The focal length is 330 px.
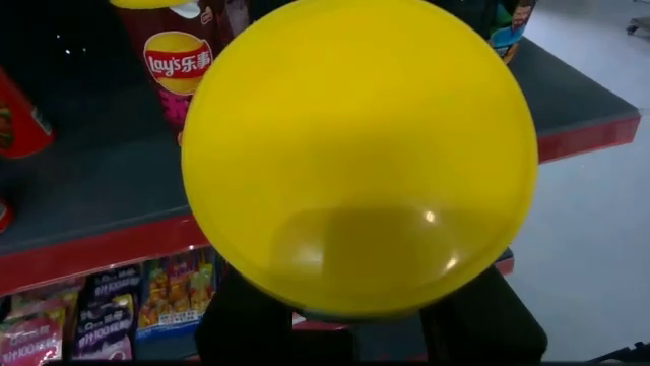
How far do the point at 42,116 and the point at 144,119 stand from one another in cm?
11.4

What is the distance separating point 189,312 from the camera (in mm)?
657

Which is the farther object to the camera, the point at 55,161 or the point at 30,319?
the point at 30,319

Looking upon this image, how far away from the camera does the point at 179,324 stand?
2.111 feet

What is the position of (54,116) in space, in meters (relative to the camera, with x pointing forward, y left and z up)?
(0.458, 0.385, 0.105)

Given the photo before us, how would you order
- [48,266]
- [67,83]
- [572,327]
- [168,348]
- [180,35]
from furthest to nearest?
[572,327]
[168,348]
[67,83]
[48,266]
[180,35]

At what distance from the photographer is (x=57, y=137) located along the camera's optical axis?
1.408 ft

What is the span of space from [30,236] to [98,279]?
462 mm

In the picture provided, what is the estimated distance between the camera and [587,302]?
1282 millimetres

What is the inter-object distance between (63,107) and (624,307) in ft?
5.944

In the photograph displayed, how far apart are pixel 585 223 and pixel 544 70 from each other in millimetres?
1310

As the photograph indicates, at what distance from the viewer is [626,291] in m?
1.313

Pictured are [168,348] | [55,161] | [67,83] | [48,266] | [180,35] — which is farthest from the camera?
[168,348]

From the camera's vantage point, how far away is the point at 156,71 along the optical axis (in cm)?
21.0

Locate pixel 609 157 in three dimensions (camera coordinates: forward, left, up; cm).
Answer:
(174.7, -149.3, 18.1)

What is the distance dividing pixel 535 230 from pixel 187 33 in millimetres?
1669

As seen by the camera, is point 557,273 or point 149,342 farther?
point 557,273

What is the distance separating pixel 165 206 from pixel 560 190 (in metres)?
1.836

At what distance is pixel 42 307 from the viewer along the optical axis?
2.165ft

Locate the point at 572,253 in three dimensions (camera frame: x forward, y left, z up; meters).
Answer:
(1.411, -1.046, -0.268)

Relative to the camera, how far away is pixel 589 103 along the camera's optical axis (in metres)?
0.475

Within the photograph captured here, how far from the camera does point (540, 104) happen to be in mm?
470
